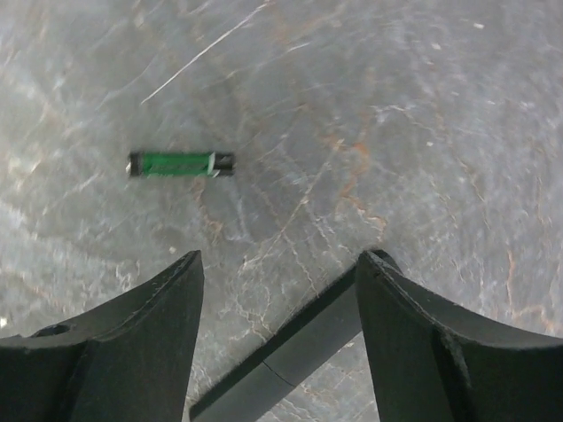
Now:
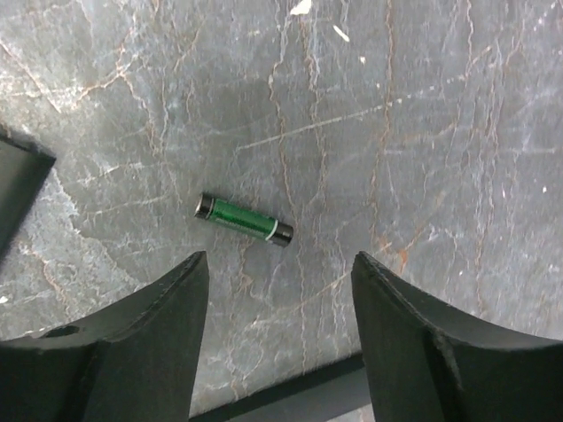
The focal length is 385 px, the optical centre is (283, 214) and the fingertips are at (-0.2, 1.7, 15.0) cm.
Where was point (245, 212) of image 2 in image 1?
[178, 158]
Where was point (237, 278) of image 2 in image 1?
[206, 227]
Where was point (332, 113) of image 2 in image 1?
[218, 31]
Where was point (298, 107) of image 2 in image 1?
[181, 37]
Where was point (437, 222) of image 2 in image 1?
[380, 101]
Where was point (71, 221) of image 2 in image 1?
[24, 228]
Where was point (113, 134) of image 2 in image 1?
[18, 132]
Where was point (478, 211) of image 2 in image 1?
[418, 74]
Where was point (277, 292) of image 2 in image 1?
[252, 226]
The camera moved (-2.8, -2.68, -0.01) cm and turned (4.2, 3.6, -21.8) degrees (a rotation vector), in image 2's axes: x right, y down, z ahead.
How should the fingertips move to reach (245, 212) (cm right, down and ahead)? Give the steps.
In image 1: (178, 158)
Lens distortion: small
Without the rotation = (178, 158) rotated by (-4.2, -3.6, 21.8) degrees = (177, 146)
Parallax in x = 177 - 245 = -68 px
Pixels from centre = 177 - 283 = -106 px
Depth = (focal length · move right - pixels from centre · move ahead) / parallax = (385 · (-2.8) - (-106) · (-0.01)) / (-68) = (-1078 - 1.06) / (-68) = -1079.06 / (-68) = 15.9 cm
Right of the camera = (x - centre x) · depth / focal length = (245 - 283) · 15.9 / 385 = -1.6 cm
Down from the camera = (y - centre y) · depth / focal length = (212 - 214) · 15.9 / 385 = -0.1 cm
From the fingertips = (right, down, depth) - fingertips = (-1.6, -0.1, 15.9) - (-0.2, 1.7, 15.0) = (-1.4, -1.8, 0.9) cm
Between the fingers? no
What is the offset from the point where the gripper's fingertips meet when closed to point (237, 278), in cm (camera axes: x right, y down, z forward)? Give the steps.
In image 1: (206, 227)
Lens distortion: small
Without the rotation = (206, 227) rotated by (-4.2, -3.6, 21.8) degrees = (176, 220)
Parallax in x = 176 - 237 = -61 px
Pixels from centre = 176 - 283 = -107 px
Depth = (focal length · move right - pixels from centre · move ahead) / parallax = (385 · (-2.8) - (-107) · (-0.01)) / (-61) = (-1078 - 1.07) / (-61) = -1079.07 / (-61) = 17.7 cm
Right of the camera = (x - centre x) · depth / focal length = (237 - 283) · 17.7 / 385 = -2.1 cm
Down from the camera = (y - centre y) · depth / focal length = (278 - 214) · 17.7 / 385 = 2.9 cm
From the fingertips = (right, down, depth) - fingertips = (-2.1, 2.9, 17.7) - (-0.2, 1.7, 15.0) = (-1.9, 1.2, 2.7) cm
Between the fingers? no
